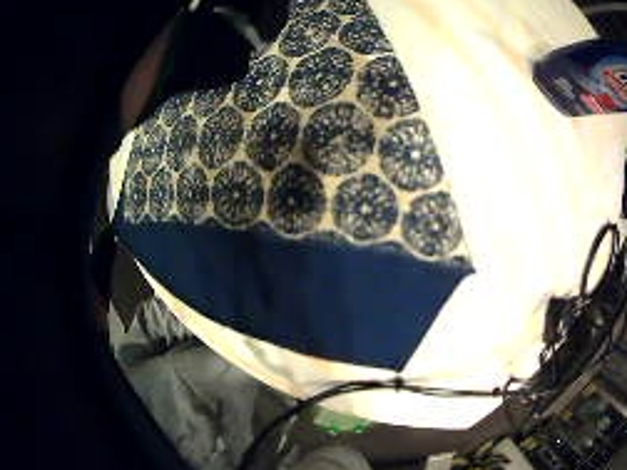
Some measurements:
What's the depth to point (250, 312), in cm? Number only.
15.9
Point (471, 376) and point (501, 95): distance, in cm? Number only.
33.4
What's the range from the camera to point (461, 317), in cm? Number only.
12.9
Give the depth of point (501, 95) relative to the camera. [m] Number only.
0.075
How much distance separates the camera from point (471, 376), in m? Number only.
0.149
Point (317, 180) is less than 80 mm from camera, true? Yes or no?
no
